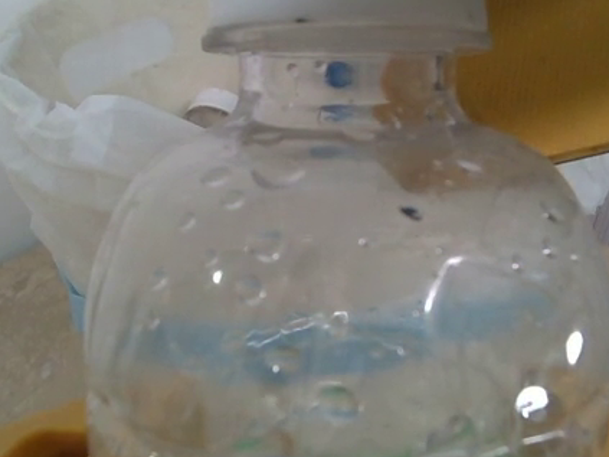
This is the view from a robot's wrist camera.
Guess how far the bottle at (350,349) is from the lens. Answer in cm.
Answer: 6.0
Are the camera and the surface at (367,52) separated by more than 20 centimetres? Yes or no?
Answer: no
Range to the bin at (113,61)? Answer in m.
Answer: 0.320
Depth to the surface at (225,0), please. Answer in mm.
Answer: 72
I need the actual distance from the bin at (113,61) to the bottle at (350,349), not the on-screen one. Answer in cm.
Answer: 30.3
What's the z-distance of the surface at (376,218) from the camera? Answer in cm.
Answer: 6.6
